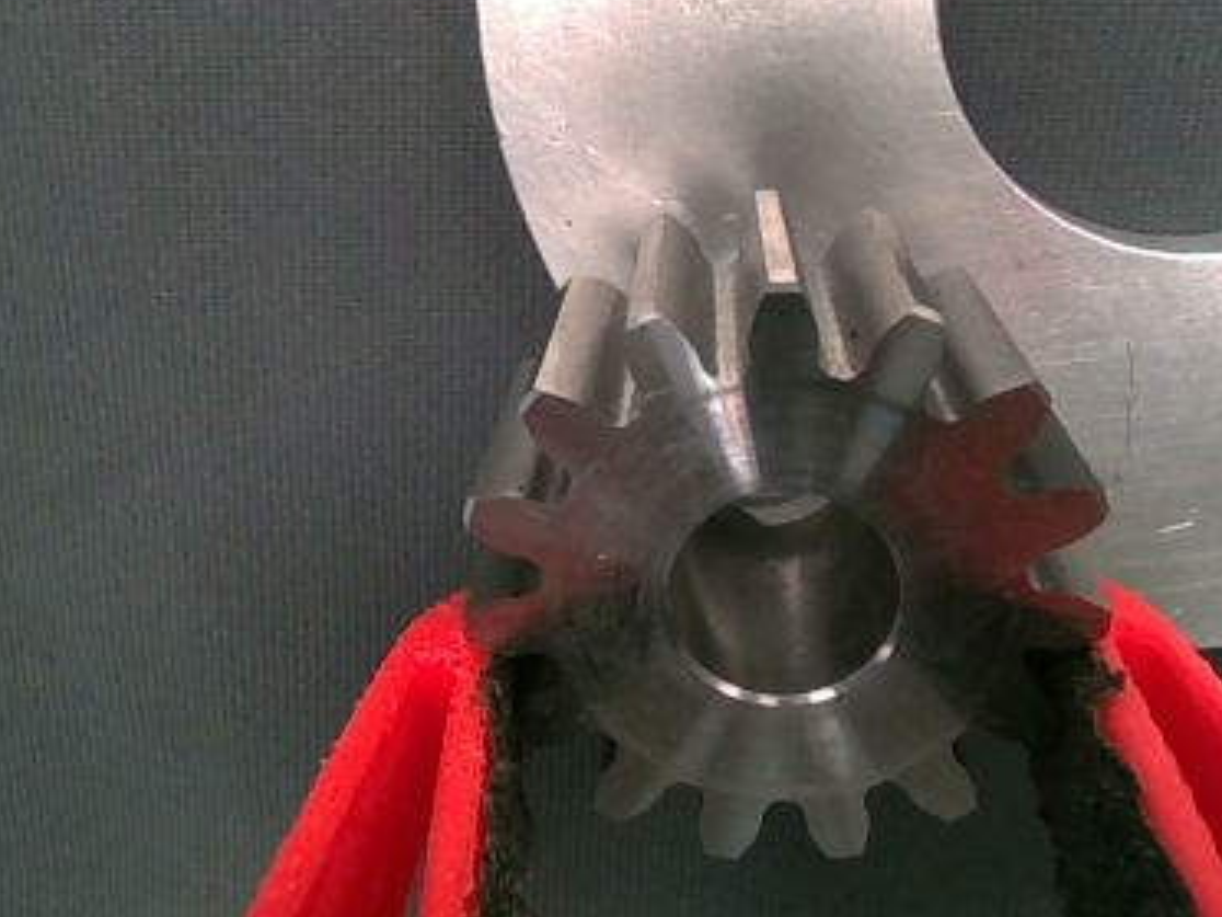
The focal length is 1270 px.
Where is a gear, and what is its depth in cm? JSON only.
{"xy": [776, 484], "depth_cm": 7.8}
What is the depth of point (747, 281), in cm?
8.9
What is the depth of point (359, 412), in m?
0.138
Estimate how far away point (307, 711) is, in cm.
15.2
